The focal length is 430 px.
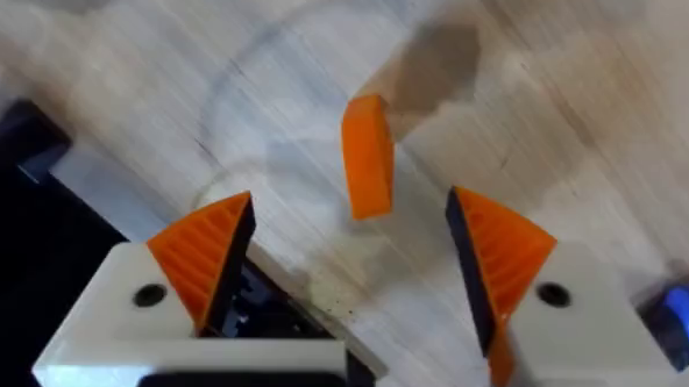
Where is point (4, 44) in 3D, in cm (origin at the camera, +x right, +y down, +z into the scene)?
(-23.6, -10.4, 29.1)

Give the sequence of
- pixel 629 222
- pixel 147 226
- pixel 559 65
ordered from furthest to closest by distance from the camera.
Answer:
pixel 147 226 → pixel 629 222 → pixel 559 65

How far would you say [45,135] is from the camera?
0.986ft

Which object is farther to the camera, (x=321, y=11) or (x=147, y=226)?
(x=147, y=226)

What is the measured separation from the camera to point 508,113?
276 mm

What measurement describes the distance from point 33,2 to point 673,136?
1.392 ft

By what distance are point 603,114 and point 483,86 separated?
0.078 metres

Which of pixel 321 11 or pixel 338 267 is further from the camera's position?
pixel 338 267

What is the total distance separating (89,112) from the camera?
12.02 inches

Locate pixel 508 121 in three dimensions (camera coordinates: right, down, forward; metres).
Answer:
(0.106, -0.047, 0.278)

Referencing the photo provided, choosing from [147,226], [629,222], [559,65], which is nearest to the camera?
[559,65]

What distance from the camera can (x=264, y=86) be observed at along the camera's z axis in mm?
285

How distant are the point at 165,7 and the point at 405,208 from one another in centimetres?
21.1

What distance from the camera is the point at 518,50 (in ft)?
0.852

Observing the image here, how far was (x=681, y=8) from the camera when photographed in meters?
0.242

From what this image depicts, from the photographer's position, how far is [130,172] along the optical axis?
32.3cm

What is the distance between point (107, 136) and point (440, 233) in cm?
25.7

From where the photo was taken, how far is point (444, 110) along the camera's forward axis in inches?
11.01

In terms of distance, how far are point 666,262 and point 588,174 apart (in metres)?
0.095

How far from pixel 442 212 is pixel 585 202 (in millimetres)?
97

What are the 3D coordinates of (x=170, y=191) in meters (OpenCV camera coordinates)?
(-0.134, -0.002, 0.327)

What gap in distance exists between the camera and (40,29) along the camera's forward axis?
0.930 feet

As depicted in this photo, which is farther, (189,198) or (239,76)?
(189,198)
